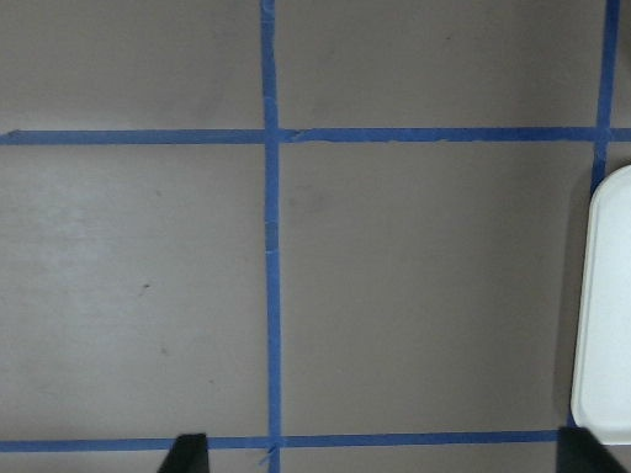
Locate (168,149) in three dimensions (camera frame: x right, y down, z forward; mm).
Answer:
(-104, -61, 409)

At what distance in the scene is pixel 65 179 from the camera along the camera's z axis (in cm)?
41.4

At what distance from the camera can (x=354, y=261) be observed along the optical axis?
42.6 cm

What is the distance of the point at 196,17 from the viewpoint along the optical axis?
0.392 meters

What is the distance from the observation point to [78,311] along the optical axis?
0.434 metres

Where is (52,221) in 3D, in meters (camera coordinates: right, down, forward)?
(-0.189, -0.011, 0.420)

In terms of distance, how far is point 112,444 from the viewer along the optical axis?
456 mm

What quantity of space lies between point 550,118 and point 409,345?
197 millimetres

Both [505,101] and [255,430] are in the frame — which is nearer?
[505,101]

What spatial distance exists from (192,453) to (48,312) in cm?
34.4

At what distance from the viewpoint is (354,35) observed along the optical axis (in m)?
0.393

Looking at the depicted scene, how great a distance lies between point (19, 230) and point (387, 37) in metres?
0.297

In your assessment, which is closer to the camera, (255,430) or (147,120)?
(147,120)

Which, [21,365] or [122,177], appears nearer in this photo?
[122,177]

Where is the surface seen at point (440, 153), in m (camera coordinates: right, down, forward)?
(0.090, -0.060, 0.409)

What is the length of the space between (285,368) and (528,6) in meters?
0.315

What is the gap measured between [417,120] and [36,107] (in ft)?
0.871

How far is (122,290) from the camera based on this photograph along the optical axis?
43.1 centimetres

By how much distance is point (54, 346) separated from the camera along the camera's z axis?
44.0 centimetres

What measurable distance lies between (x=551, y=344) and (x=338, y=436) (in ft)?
0.598

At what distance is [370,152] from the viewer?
1.343 feet
